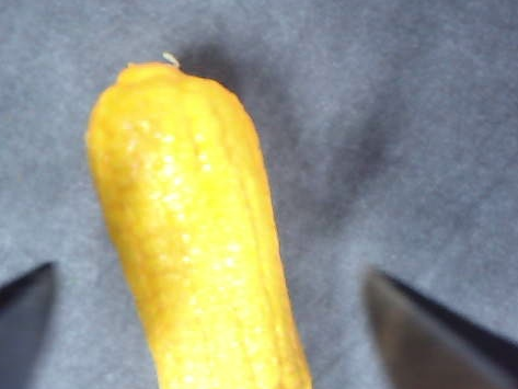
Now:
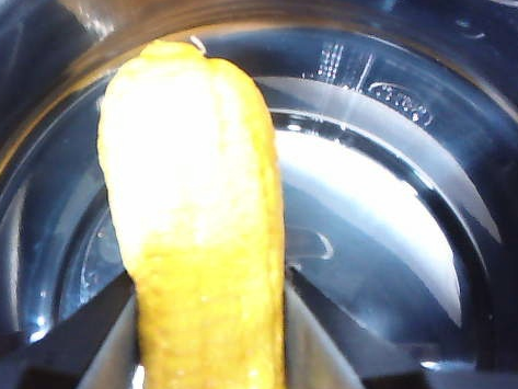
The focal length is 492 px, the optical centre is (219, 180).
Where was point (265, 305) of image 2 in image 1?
moved
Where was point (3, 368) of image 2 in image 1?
on the gripper
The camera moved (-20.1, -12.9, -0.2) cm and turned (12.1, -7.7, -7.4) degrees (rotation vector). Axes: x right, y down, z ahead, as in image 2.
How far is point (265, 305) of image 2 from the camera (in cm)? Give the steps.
Match in image 1: it moved, so can't triangulate
Depth ≈ 10.4 cm
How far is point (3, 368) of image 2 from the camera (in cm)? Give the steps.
Match in image 1: it moves with the camera, so can't triangulate
Depth ≈ 5.8 cm
